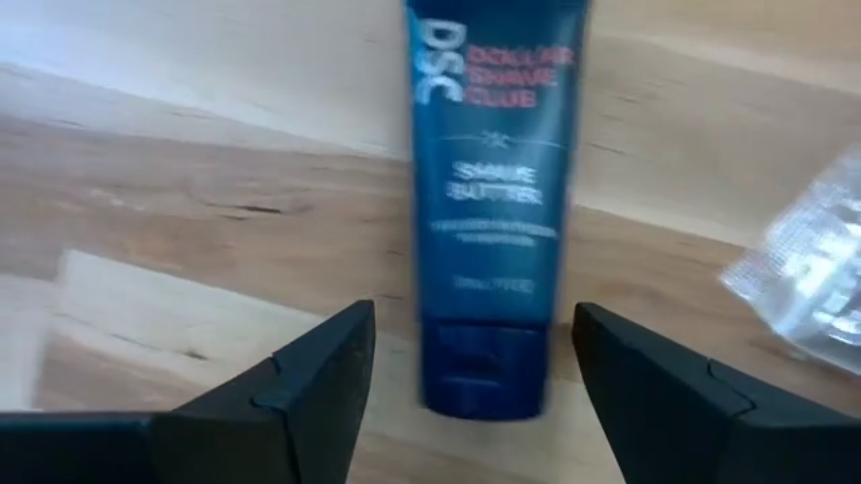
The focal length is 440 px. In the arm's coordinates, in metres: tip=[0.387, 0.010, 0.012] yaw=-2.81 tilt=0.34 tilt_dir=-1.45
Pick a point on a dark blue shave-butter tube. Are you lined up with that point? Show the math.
Dark blue shave-butter tube: at (487, 202)
Spot straight below the gripper: (473, 321)
Error right in the image: about 0.000 m
Error up in the image: about 0.028 m
Image right, in the arm's axes = (cos(yaw), sin(yaw)) = (cos(-2.81), sin(-2.81)) = (-0.946, -0.326)
Image up, in the arm's axes = (-sin(yaw), cos(yaw)) = (0.326, -0.946)
Move = error right * image right + error up * image up = 0.000 * (-0.946, -0.326) + 0.028 * (0.326, -0.946) = (0.009, -0.026) m
Goal = tip + move = (0.387, 0.010) + (0.009, -0.026) = (0.396, -0.016) m
Distance to move = sqrt(0.009^2 + (-0.026)^2) = 0.028 m
Lined up (within 0.02 m)? 0.028 >= 0.02, so no
